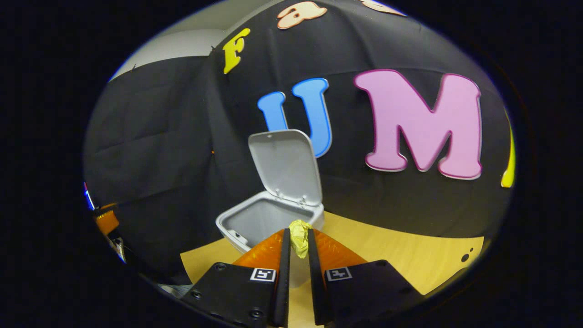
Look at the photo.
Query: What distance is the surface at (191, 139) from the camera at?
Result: Maybe 71.7cm.
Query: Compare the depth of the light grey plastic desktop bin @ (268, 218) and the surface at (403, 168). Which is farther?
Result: It would be the light grey plastic desktop bin @ (268, 218).
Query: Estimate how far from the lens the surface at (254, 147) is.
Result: The depth is 38.3cm.
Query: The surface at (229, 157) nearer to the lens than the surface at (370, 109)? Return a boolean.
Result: false
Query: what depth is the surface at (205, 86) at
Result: 62.1cm.
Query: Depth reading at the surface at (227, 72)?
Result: The camera is 61.2cm from the surface at (227, 72).
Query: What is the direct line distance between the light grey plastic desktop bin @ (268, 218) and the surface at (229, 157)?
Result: Approximately 63.1cm.
